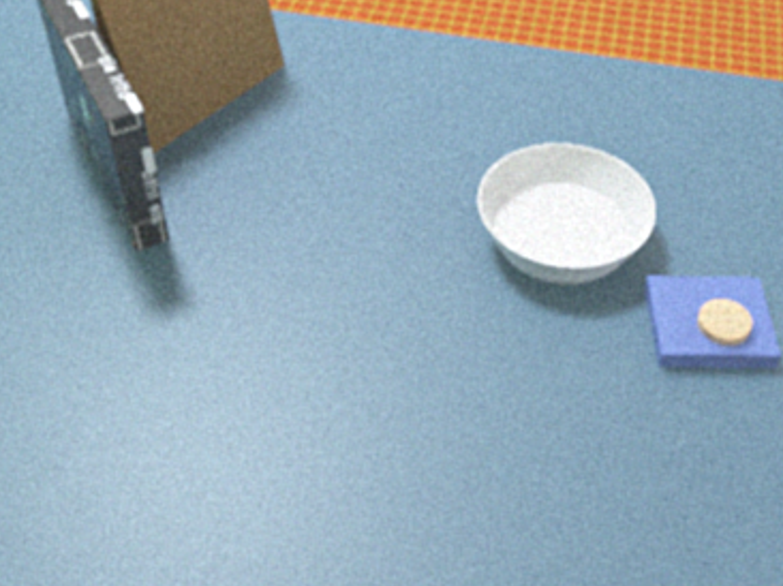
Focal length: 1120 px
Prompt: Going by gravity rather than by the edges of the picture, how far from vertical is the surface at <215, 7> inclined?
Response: 12°

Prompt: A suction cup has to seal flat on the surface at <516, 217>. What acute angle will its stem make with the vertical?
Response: 0°

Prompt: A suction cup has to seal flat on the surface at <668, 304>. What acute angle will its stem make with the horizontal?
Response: 90°

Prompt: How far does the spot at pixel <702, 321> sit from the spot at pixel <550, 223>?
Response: 12 cm

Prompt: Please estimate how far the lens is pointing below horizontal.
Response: 49°

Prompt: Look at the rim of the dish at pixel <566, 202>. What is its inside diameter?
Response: 11 cm

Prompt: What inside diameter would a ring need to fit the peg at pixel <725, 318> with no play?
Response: 3 cm

